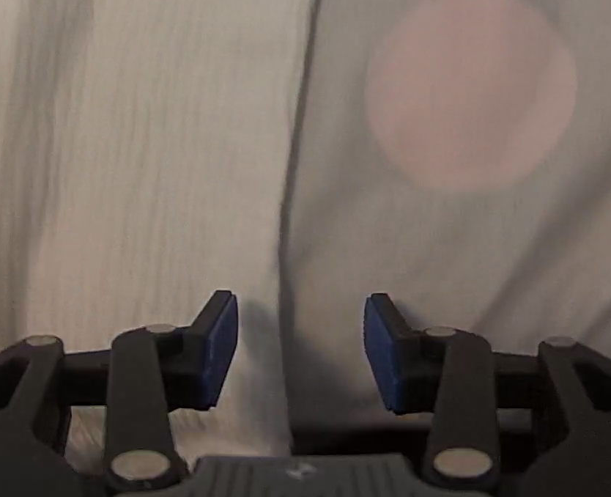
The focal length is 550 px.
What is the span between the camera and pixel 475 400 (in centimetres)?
7.5

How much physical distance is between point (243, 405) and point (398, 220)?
8.4cm

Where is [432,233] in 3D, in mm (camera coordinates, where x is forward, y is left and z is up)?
(179, -42, 5)

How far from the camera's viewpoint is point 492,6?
17.4 centimetres

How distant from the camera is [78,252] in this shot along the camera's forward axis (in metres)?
0.204

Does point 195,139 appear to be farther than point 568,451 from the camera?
Yes

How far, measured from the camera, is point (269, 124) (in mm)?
187

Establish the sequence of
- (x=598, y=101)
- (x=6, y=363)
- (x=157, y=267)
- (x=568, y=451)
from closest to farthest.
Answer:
(x=568, y=451)
(x=6, y=363)
(x=598, y=101)
(x=157, y=267)

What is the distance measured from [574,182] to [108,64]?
0.181 m

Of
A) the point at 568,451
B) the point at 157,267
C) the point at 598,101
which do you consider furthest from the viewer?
the point at 157,267

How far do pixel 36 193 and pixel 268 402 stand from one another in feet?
0.411

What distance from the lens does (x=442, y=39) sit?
0.582 feet

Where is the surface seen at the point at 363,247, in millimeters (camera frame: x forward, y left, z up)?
(184, -19, 0)

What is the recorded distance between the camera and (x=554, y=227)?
17.2cm

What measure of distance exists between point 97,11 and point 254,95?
8.4cm

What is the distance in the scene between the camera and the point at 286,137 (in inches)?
7.30

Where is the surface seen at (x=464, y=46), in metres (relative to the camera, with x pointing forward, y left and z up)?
(0.176, -0.055, 0.069)

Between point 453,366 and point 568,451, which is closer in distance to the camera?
point 568,451

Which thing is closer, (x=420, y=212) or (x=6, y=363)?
(x=6, y=363)

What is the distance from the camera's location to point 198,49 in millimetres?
194

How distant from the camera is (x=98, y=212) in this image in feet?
0.661

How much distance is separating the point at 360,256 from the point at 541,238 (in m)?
0.062

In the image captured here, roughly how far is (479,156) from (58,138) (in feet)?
0.534
